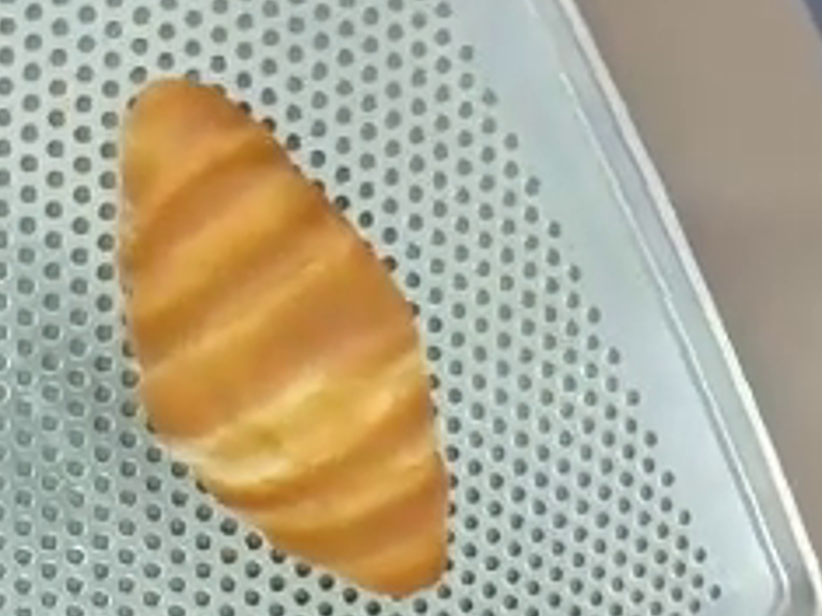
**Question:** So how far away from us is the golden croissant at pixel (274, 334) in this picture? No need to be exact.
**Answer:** around 29 cm

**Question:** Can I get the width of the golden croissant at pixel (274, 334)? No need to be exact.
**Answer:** around 7 cm

